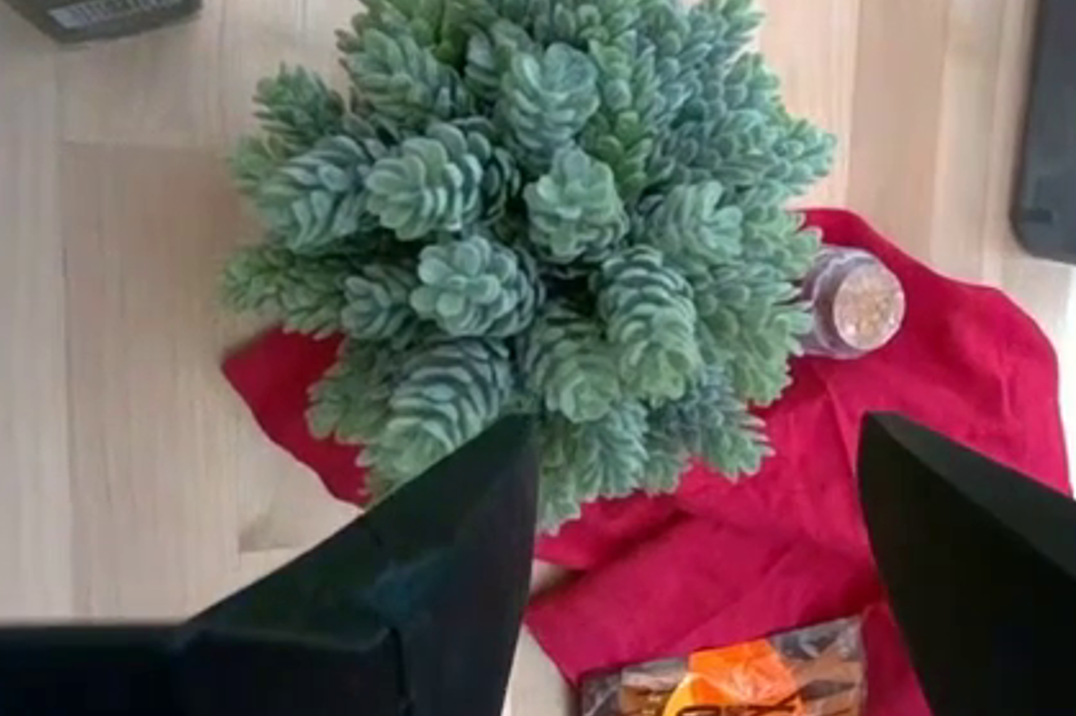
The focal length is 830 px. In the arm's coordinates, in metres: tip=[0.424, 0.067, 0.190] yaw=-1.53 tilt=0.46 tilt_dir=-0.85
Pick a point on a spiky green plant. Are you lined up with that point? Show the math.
Spiky green plant: at (538, 234)
Going straight down, the gripper lands at: (565, 383)
Offset right in the image ≈ -0.004 m
Offset up in the image ≈ 0.029 m
Image right, in the arm's axes = (cos(yaw), sin(yaw)) = (cos(-1.53), sin(-1.53)) = (0.041, -0.999)
Image up, in the arm's axes = (-sin(yaw), cos(yaw)) = (0.999, 0.041)
Move = offset right · image right + offset up · image up = -0.004 · (0.041, -0.999) + 0.029 · (0.999, 0.041) = (0.029, 0.005) m
New position = tip + move = (0.424, 0.067) + (0.029, 0.005) = (0.453, 0.072) m
Distance to move = √(0.029² + 0.005²) = 0.029 m
Lined up (within 0.02 m)? 0.029 ≥ 0.02, so no
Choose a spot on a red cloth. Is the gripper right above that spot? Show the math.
Red cloth: at (728, 563)
Going straight down, the gripper lands at: (565, 383)
Offset right in the image ≈ 0.104 m
Offset up in the image ≈ -0.096 m
Image right, in the arm's axes = (cos(yaw), sin(yaw)) = (cos(-1.53), sin(-1.53)) = (0.041, -0.999)
Image up, in the arm's axes = (-sin(yaw), cos(yaw)) = (0.999, 0.041)
Move = offset right · image right + offset up · image up = 0.104 · (0.041, -0.999) + (-0.096) · (0.999, 0.041) = (-0.092, -0.108) m
New position = tip + move = (0.424, 0.067) + (-0.092, -0.108) = (0.332, -0.041) m
Distance to move = √((-0.092)² + (-0.108)²) = 0.142 m
Lined up (within 0.02 m)? 0.142 ≥ 0.02, so no
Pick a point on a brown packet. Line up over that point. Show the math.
Brown packet: at (751, 704)
Going straight down, the gripper lands at: (565, 383)
Offset right in the image ≈ 0.118 m
Offset up in the image ≈ -0.159 m
Image right, in the arm's axes = (cos(yaw), sin(yaw)) = (cos(-1.53), sin(-1.53)) = (0.041, -0.999)
Image up, in the arm's axes = (-sin(yaw), cos(yaw)) = (0.999, 0.041)
Move = offset right · image right + offset up · image up = 0.118 · (0.041, -0.999) + (-0.159) · (0.999, 0.041) = (-0.154, -0.124) m
New position = tip + move = (0.424, 0.067) + (-0.154, -0.124) = (0.270, -0.057) m
Distance to move = √((-0.154)² + (-0.124)²) = 0.198 m
Lined up before moving (within 0.02 m)? 0.198 ≥ 0.02, so no
